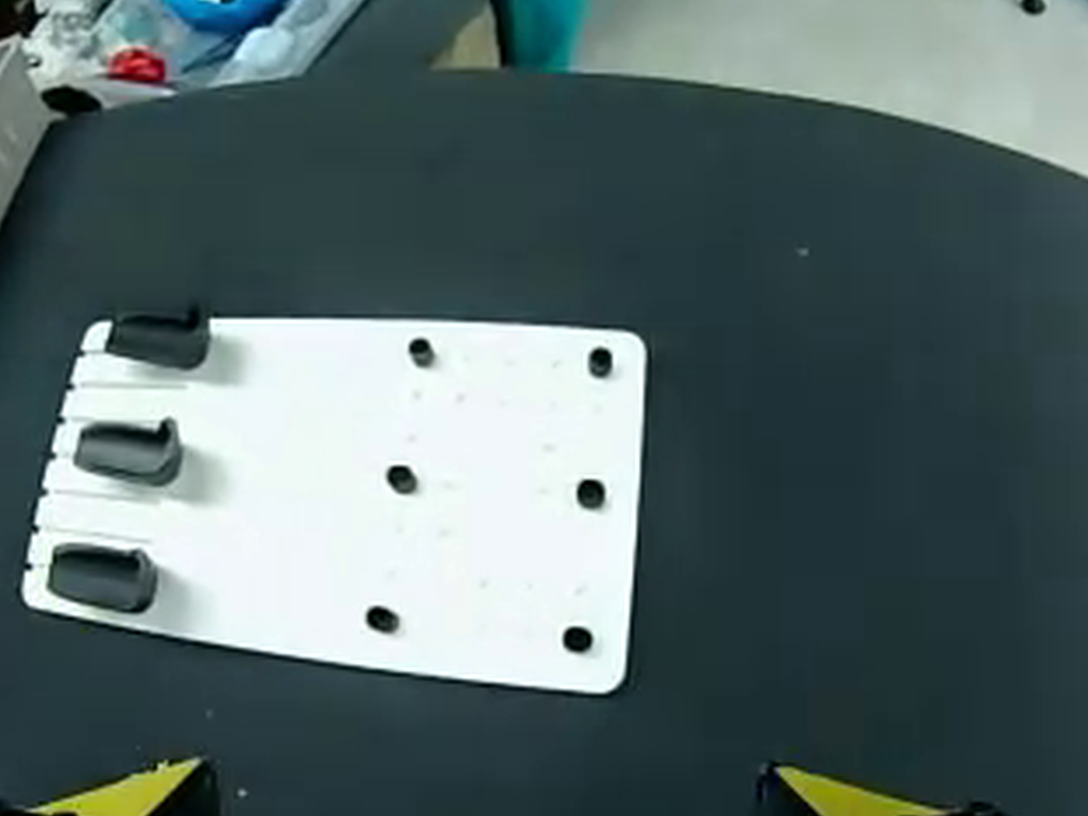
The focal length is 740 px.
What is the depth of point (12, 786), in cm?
31.0
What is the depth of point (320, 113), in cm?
39.7
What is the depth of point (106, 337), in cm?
32.9
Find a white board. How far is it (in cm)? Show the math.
Pixel: (477, 516)
Edges: (322, 664), (349, 321)
Apparent size = sqrt((349 - 322)^2 + (664 - 321)^2) = 344 px
Actual size: about 15.9 cm
Depth = focal length * actual size / apparent size = 740 * 15.9 / 344 = 34.2 cm
